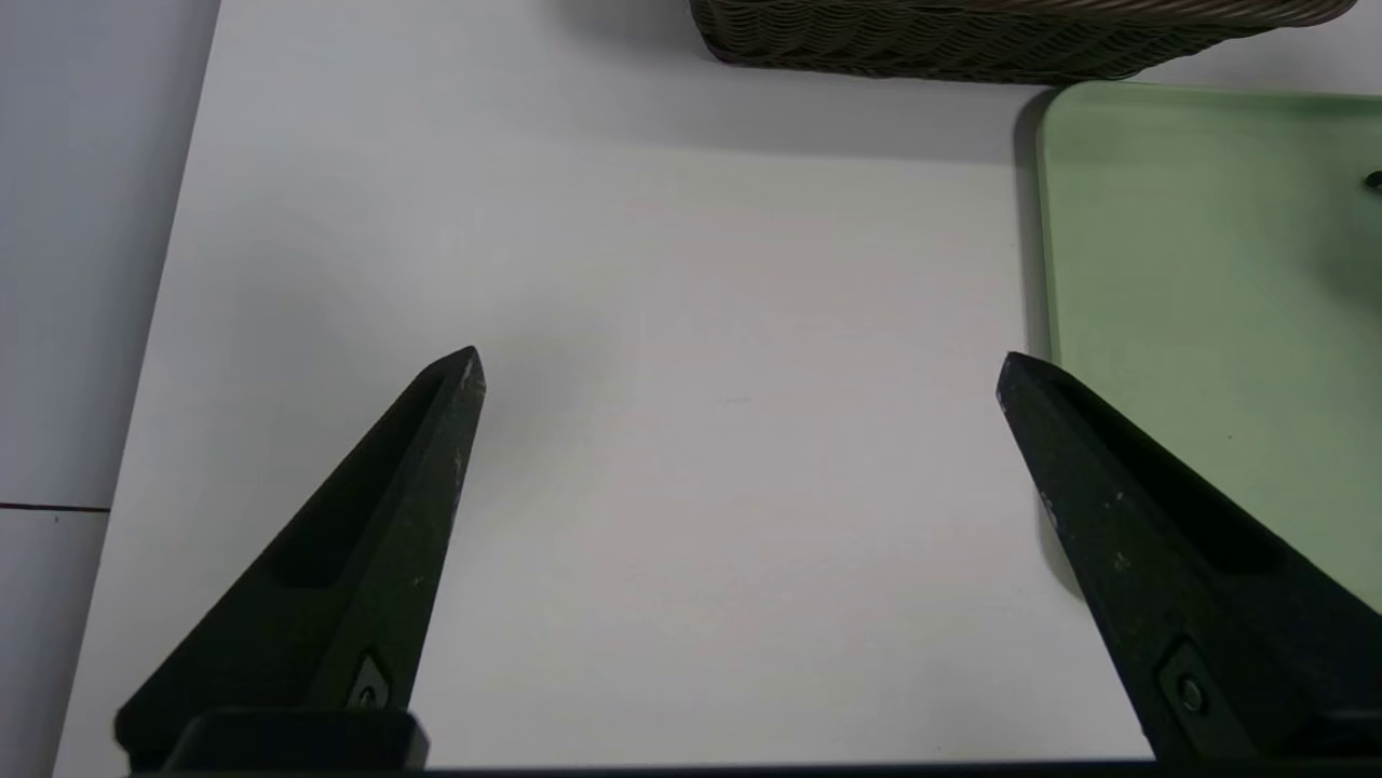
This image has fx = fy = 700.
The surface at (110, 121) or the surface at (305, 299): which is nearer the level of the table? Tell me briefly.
The surface at (305, 299) is lower.

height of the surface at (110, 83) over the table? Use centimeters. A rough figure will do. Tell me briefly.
Its height is 4 cm.

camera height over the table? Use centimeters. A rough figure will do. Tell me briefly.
The camera is at 32 cm.

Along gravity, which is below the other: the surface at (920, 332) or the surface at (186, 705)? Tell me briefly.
It's the surface at (920, 332).

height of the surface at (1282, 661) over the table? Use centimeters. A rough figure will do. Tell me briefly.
Its height is 25 cm.

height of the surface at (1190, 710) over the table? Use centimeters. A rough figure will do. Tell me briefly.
Its height is 23 cm.

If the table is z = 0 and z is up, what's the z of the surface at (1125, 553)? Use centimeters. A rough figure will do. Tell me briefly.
Its height is 23 cm.

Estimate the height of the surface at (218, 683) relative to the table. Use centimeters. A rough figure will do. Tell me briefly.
Its height is 25 cm.

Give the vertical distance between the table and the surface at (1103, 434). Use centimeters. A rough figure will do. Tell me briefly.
Its height is 22 cm.

